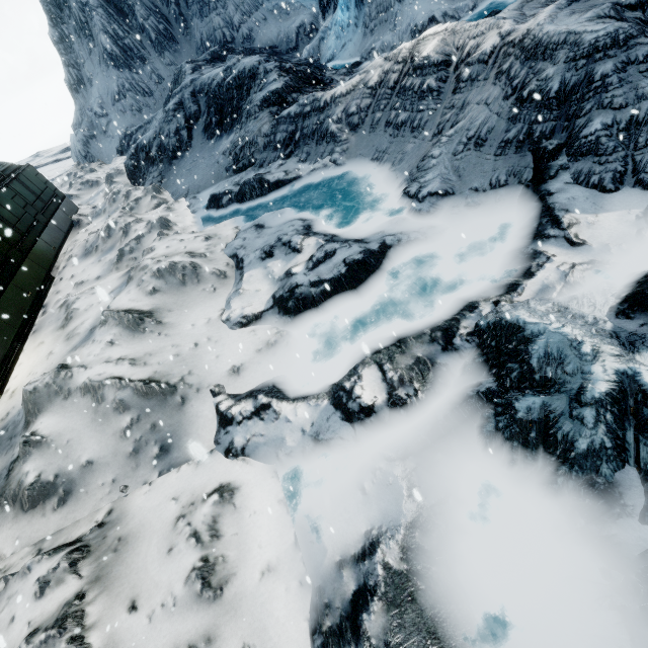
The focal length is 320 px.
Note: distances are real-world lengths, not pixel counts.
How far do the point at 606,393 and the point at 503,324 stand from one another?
127 centimetres

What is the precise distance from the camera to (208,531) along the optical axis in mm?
4148

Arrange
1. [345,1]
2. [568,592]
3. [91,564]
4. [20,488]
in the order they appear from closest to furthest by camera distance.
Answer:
[568,592], [91,564], [20,488], [345,1]

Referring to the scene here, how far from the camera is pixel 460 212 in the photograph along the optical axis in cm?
647

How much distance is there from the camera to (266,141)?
12586mm

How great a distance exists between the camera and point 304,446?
4781 millimetres

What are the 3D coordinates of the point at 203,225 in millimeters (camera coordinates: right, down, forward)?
(-4627, -3775, 12391)

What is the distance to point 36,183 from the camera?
14.9 metres

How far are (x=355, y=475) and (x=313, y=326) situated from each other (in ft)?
9.61

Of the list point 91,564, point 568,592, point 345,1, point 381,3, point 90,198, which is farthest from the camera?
point 90,198

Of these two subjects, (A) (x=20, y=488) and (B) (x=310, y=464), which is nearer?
(B) (x=310, y=464)

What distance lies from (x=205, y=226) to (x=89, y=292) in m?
4.53

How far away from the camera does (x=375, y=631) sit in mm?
2994

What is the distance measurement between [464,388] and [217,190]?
41.4ft

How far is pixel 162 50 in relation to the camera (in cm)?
2586

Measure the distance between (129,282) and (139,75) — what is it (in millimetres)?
27045

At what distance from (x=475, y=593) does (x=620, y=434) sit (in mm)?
2146

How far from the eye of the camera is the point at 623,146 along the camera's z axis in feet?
16.9

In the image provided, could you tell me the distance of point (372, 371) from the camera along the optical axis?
475cm

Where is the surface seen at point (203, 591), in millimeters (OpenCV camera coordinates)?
(-1376, 3046, 3686)

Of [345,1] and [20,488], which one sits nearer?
[20,488]

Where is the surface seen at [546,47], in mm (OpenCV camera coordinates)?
(4234, -5275, 6172)

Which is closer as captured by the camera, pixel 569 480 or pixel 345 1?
pixel 569 480
